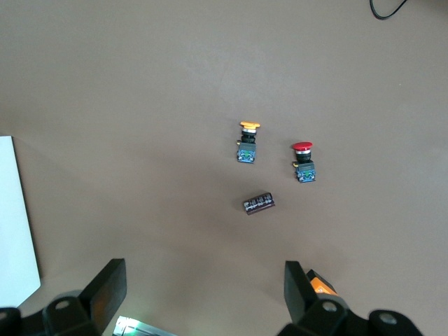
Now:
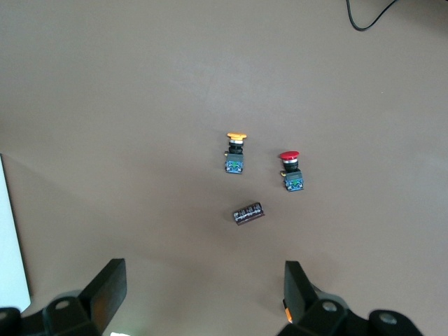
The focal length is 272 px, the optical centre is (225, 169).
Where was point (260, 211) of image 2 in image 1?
[271, 201]
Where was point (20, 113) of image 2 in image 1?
[31, 96]
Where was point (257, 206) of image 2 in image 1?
[267, 196]
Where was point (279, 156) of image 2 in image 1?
[292, 146]
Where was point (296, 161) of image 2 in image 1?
[309, 152]
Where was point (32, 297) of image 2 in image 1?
[42, 279]
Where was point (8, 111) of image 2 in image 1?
[19, 94]
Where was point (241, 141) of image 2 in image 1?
[254, 130]
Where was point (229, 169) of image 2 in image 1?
[241, 158]
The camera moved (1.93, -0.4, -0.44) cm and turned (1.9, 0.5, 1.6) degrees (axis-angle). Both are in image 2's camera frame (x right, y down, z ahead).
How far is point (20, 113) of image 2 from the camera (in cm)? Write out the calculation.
Same point in image 1: (31, 96)
Lens distortion: small
Corrected for the turn = (31, 96) rotated by (-1.9, -0.5, -1.6) degrees = (27, 111)
Parallax in x = 27 - 20 = 7 px, too small to triangulate
Depth by eye ~ 55.7 cm
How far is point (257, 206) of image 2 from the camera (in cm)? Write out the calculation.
Same point in image 1: (267, 196)
Lens distortion: small
Corrected for the turn = (267, 196) rotated by (-1.9, -0.5, -1.6) degrees = (266, 204)
Parallax in x = 266 - 257 = 9 px, too small to triangulate
Depth by eye ~ 56.2 cm
